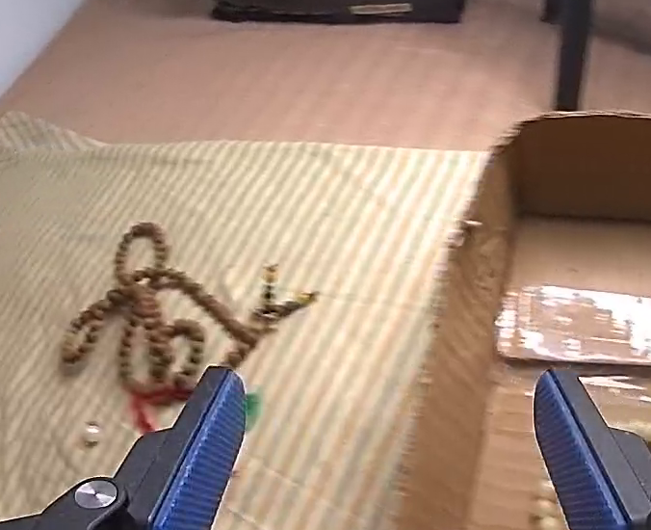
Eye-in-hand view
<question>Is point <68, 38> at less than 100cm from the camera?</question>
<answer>Yes</answer>
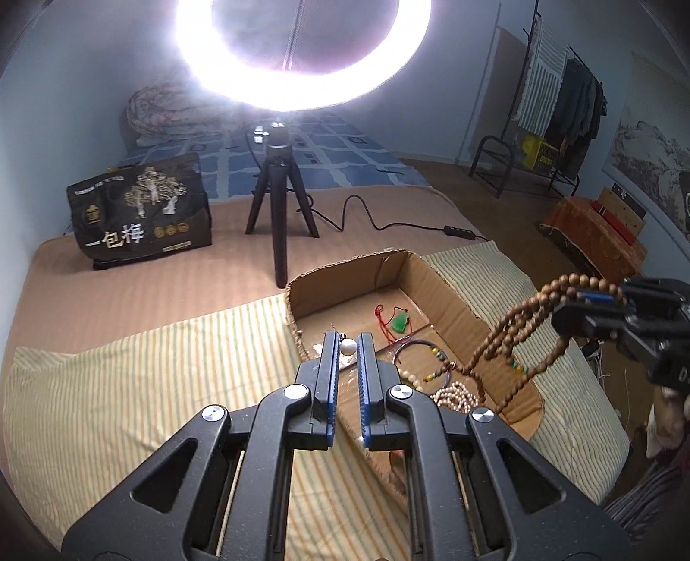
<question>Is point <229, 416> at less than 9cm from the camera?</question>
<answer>Yes</answer>
